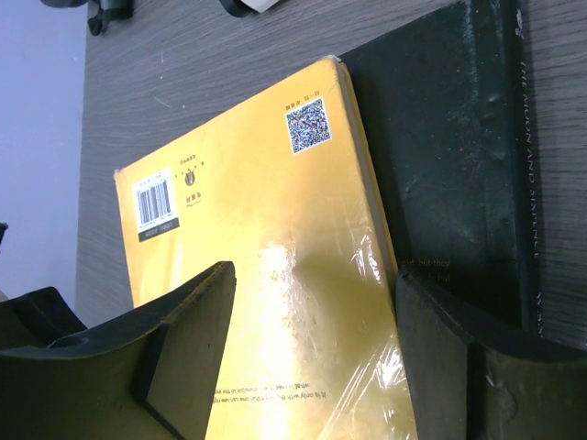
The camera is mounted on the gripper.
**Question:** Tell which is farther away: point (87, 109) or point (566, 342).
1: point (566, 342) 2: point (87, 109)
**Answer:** 2: point (87, 109)

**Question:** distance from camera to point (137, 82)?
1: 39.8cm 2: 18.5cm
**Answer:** 1: 39.8cm

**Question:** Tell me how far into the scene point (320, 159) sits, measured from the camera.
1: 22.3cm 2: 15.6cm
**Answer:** 2: 15.6cm

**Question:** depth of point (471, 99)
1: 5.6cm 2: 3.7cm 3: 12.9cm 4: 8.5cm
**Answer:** 3: 12.9cm

